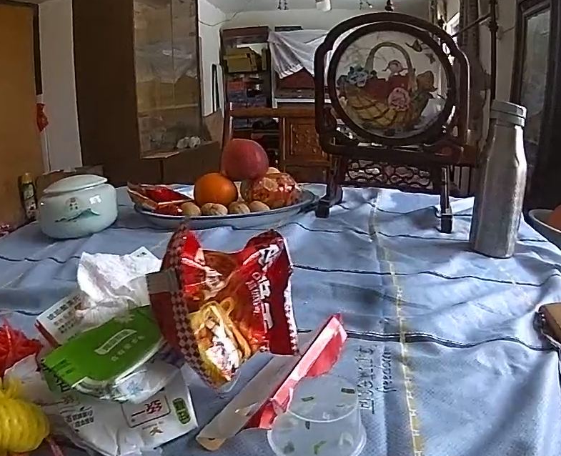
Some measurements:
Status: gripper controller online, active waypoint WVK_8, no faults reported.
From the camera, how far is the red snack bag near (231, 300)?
8.6 inches
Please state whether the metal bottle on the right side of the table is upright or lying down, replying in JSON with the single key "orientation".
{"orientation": "upright"}
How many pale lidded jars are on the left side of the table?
One jar
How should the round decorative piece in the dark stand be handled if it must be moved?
It should be lifted slowly by its sturdy frame and kept upright, without pressing on the round panel.
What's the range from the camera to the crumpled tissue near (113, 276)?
11.0 inches
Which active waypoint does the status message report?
WVK_8
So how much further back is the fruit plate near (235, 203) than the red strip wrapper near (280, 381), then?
18.1 inches
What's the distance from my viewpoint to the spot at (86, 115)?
97.2 inches
